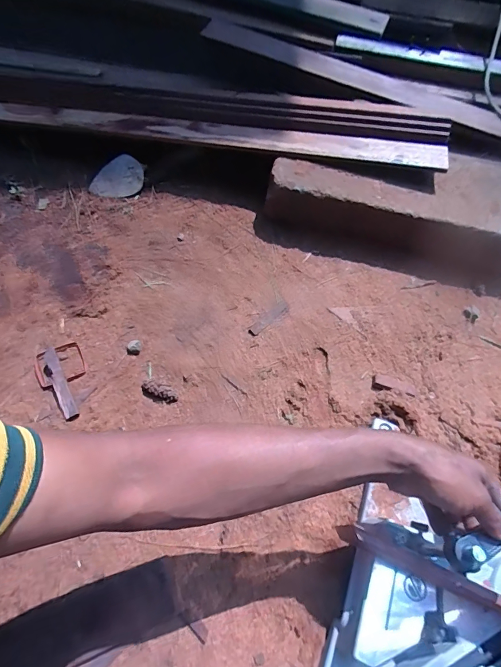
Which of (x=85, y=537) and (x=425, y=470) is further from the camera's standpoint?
(x=85, y=537)

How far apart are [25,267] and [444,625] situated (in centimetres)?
81.3

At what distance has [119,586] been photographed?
18.80 inches

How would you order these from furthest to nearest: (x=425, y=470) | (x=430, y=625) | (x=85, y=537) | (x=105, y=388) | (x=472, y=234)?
(x=472, y=234) > (x=105, y=388) > (x=85, y=537) > (x=430, y=625) > (x=425, y=470)

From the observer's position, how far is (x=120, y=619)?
0.46 meters

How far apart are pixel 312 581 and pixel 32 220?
0.78 m

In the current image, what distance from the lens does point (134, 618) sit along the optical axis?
0.46 m

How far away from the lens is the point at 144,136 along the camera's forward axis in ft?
2.39

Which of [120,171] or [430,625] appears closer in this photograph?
[430,625]

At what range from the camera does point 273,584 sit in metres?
0.49

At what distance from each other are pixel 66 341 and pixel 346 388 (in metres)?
0.47

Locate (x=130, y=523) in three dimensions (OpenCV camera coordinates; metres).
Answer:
(-0.095, 0.150, 0.301)

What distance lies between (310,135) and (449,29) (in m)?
0.48

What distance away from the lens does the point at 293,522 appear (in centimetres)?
52.7

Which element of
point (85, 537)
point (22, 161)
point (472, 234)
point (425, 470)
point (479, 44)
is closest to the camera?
point (425, 470)

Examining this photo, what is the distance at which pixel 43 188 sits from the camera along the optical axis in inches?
29.58

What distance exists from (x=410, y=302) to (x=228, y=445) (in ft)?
1.72

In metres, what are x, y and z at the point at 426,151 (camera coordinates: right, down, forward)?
(0.327, -0.340, 0.703)

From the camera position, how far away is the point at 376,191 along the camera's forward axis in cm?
70.3

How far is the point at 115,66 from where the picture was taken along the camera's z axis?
2.566 ft

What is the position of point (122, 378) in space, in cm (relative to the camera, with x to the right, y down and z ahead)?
(-20.6, 7.2, 60.5)

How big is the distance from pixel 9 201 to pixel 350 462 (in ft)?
2.60

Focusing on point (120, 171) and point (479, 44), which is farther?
point (479, 44)
